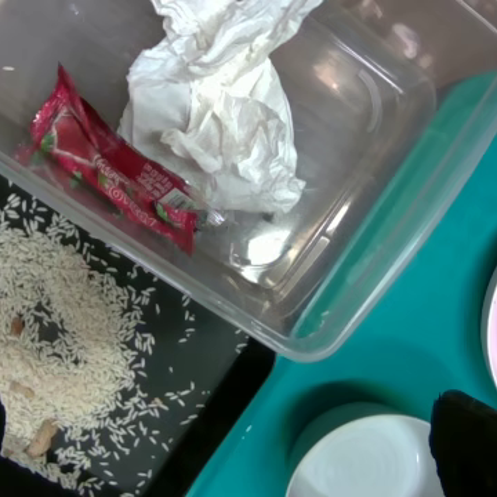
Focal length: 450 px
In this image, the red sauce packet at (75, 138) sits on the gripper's left.
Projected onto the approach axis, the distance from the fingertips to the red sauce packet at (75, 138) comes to 7.3 in.
